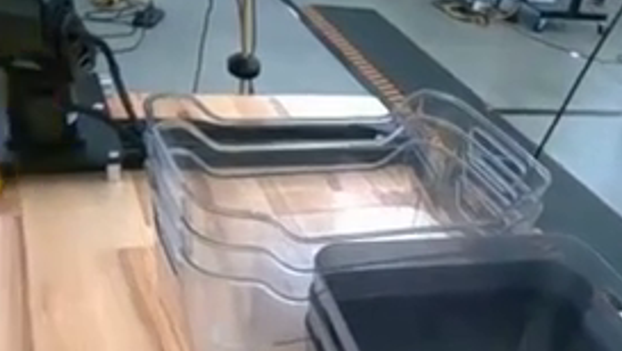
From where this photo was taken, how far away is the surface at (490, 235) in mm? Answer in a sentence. Its depth is about 480 mm.
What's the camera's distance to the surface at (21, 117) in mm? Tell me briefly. Somewhere near 717 mm.
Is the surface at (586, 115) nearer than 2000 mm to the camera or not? nope
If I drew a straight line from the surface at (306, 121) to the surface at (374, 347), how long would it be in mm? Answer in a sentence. They're about 441 mm apart.
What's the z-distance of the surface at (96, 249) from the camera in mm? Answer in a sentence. It's roughly 633 mm from the lens.
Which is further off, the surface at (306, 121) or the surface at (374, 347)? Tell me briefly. Probably the surface at (306, 121).
